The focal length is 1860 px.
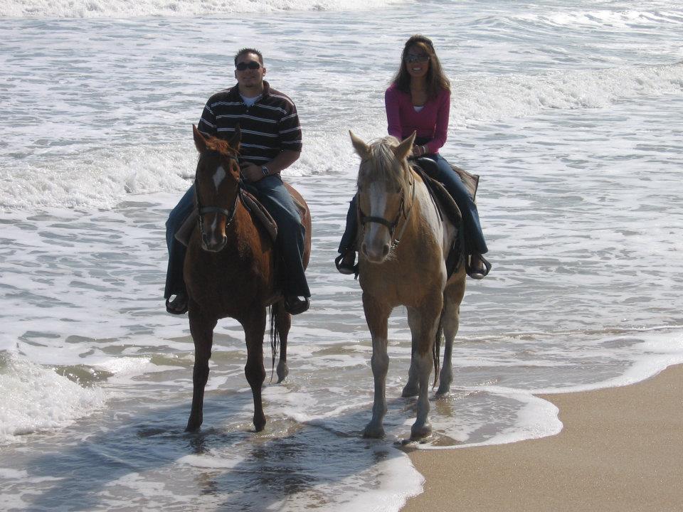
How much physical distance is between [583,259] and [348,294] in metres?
3.24

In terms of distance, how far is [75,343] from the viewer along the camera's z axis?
14.9 m

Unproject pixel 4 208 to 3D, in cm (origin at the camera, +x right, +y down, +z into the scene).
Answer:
(-443, -62, 2450)

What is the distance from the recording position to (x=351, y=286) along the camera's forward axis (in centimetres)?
1861

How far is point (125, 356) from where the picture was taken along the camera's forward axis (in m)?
14.4

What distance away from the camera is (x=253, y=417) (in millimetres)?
11906

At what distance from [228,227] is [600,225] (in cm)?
1289

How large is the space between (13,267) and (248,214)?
321 inches

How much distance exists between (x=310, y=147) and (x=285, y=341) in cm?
1957

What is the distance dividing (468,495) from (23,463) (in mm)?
2620

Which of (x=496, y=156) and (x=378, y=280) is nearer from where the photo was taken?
(x=378, y=280)

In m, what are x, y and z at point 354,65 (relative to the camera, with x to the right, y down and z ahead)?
(0.40, -5.82, 56.75)

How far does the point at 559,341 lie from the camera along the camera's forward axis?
15.2 m

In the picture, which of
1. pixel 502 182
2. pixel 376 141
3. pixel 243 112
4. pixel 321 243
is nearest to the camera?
pixel 376 141

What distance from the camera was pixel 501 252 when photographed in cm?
2083

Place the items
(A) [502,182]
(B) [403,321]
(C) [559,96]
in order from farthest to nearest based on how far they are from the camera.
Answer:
(C) [559,96] → (A) [502,182] → (B) [403,321]

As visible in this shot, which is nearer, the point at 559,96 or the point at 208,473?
the point at 208,473

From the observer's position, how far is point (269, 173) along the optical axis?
12.1m

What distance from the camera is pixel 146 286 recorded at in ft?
59.7

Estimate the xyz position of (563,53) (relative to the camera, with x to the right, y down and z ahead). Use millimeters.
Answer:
(8316, -7571, 69625)

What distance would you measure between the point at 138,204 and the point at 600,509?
699 inches

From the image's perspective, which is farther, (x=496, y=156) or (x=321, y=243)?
(x=496, y=156)

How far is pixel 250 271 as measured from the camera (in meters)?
11.1
